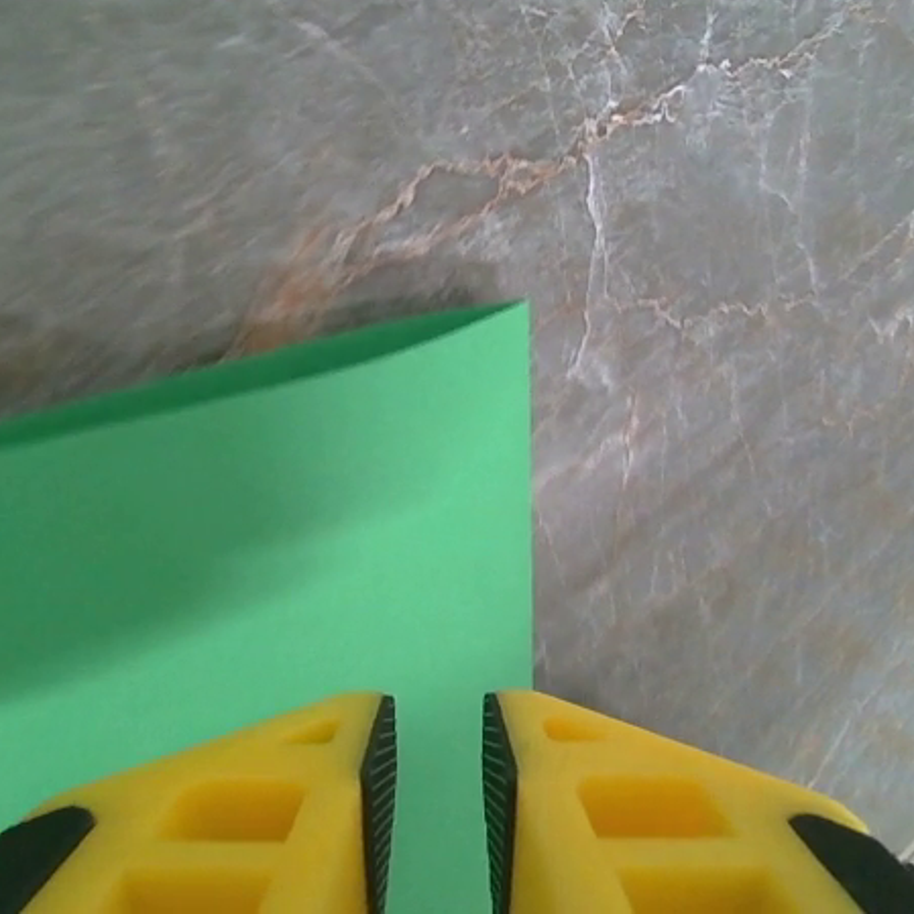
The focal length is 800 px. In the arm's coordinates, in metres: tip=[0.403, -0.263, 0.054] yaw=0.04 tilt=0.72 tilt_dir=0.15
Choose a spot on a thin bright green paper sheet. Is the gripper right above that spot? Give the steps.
Thin bright green paper sheet: at (104, 583)
Where the gripper would land: (291, 604)
Offset right in the picture ~ -0.024 m
Offset up in the picture ~ 0.014 m
Picture right, in the arm's axes = (cos(yaw), sin(yaw)) = (cos(0.04), sin(0.04)) = (0.999, 0.040)
Picture up, in the arm's axes = (-sin(yaw), cos(yaw)) = (-0.040, 0.999)
Move = offset right * picture right + offset up * picture up = -0.024 * (0.999, 0.040) + 0.014 * (-0.040, 0.999) = (-0.025, 0.013) m
New position = tip + move = (0.403, -0.263) + (-0.025, 0.013) = (0.378, -0.250) m
Distance to move = sqrt((-0.025)**2 + 0.013**2) = 0.028 m
Lined up (within 0.02 m)? 0.028 >= 0.02, so no
